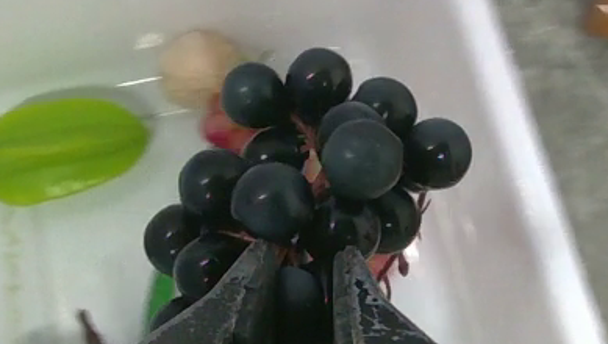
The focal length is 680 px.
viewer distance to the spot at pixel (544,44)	45.8 centimeters
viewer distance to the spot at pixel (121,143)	40.0 centimeters
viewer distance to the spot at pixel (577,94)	44.8 centimeters
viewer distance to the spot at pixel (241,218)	15.2 centimeters
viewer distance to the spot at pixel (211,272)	14.9 centimeters
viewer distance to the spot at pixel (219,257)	15.2 centimeters
